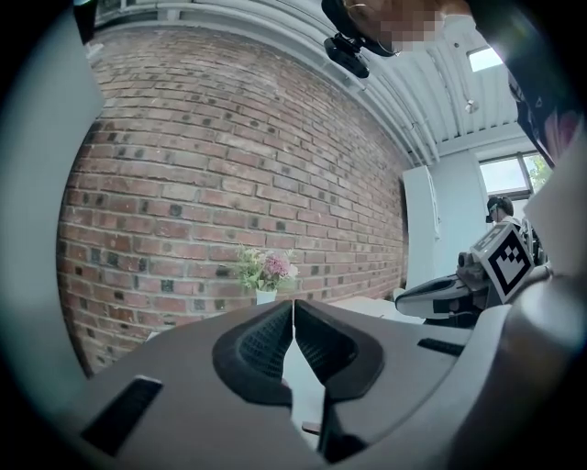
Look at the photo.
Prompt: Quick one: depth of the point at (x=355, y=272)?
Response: Somewhere near 771 millimeters.

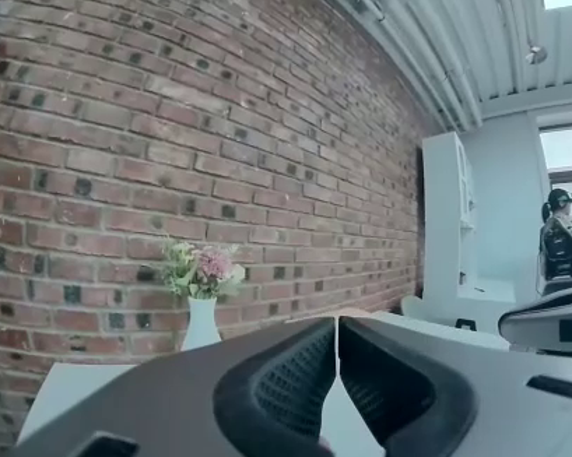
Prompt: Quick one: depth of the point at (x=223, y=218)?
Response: Somewhere near 612 millimeters.

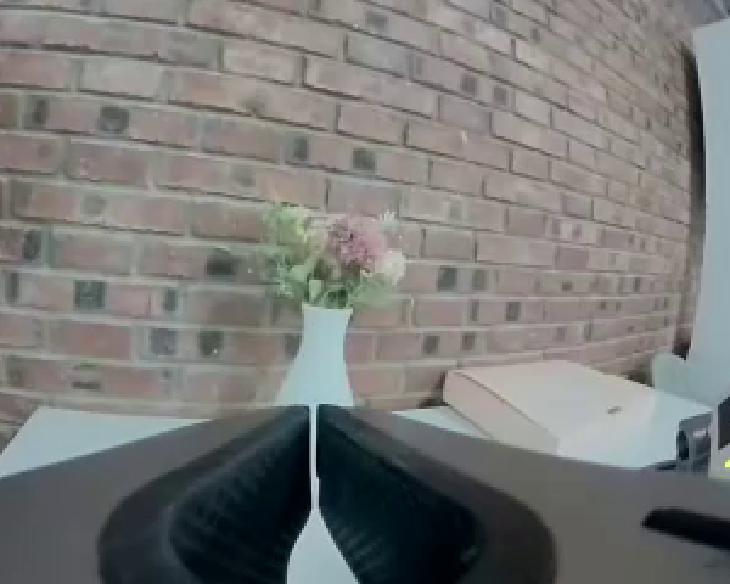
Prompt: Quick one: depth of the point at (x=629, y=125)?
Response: Somewhere near 884 millimeters.

